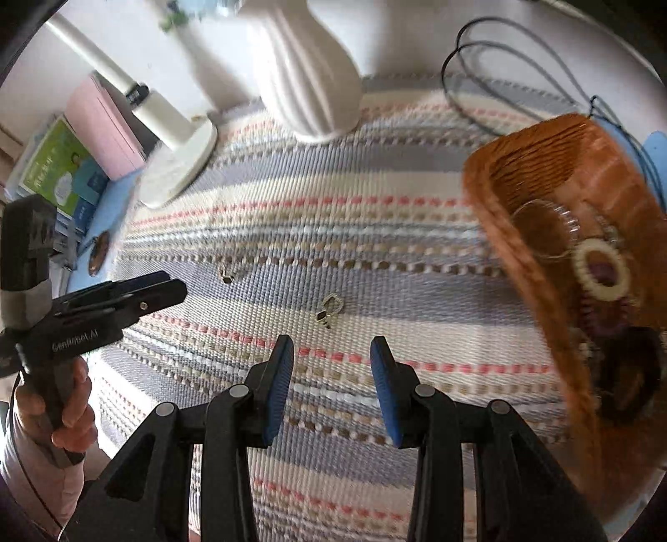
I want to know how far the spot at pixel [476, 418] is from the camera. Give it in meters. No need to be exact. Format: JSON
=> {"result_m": 0.06}
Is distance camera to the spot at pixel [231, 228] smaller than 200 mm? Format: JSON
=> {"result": false}
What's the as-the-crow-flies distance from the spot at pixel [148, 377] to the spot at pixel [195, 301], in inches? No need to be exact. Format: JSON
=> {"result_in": 5}
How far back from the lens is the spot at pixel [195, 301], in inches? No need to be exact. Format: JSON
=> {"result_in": 9}
